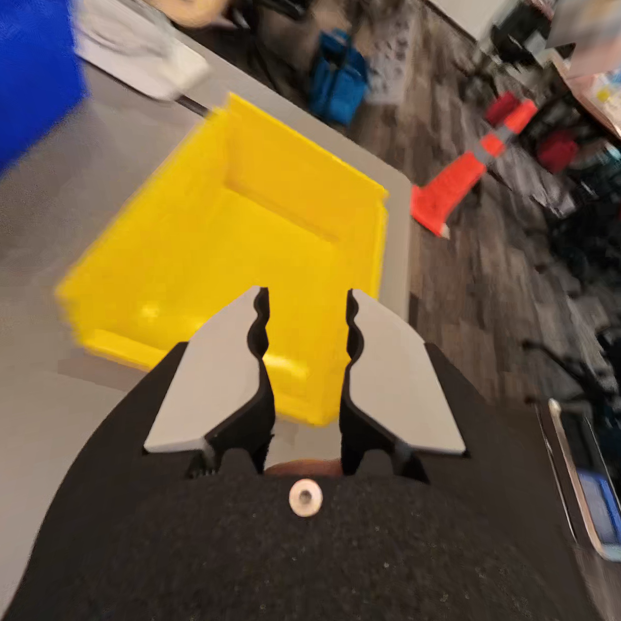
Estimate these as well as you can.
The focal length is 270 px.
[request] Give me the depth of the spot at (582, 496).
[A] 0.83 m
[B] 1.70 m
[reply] A
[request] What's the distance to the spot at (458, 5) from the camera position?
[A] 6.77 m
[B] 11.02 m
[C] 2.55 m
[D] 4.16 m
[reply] D
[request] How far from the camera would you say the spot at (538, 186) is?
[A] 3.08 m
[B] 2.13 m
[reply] A
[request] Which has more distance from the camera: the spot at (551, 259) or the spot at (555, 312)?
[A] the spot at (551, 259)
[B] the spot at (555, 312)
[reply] A
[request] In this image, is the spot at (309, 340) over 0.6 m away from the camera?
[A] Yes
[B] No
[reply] B
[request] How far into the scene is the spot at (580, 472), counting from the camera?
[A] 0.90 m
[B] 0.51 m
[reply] A
